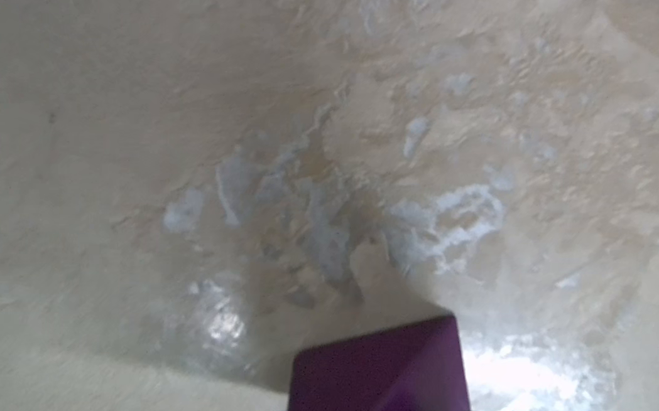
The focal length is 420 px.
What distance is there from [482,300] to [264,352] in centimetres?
5.6

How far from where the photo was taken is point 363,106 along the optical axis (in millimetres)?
93

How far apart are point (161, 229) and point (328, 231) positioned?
0.04 m

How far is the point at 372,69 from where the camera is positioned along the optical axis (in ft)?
0.30

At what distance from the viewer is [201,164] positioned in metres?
0.10

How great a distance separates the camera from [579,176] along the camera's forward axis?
0.10 meters

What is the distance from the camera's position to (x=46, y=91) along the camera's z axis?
0.309 feet

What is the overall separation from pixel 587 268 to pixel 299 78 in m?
0.08

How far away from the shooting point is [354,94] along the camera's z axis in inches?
3.62

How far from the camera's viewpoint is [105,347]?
11.2 cm

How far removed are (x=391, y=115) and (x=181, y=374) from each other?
7.9 centimetres

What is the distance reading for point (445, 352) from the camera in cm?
10.3

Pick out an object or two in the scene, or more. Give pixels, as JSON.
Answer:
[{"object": "purple wedge", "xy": [379, 379]}]

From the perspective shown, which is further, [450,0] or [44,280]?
[44,280]

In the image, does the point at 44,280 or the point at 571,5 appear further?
the point at 44,280

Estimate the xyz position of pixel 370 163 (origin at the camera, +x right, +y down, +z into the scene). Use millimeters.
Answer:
(10, -9, 97)

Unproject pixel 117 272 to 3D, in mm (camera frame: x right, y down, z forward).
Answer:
(-48, 14, 106)

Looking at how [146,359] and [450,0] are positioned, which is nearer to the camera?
[450,0]
